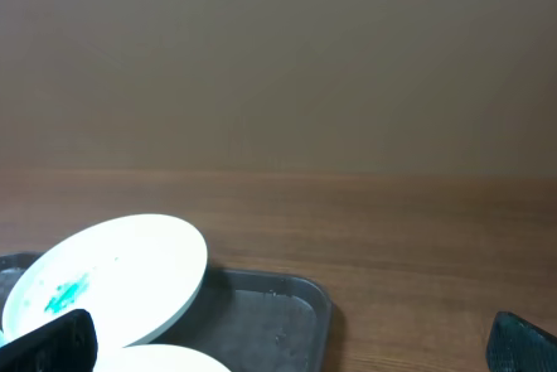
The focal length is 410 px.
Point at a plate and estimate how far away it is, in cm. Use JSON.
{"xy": [121, 271], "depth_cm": 41.7}
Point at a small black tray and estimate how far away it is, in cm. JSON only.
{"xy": [255, 320], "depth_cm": 35.7}
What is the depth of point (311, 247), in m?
0.458
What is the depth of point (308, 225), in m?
0.505
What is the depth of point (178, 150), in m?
0.680
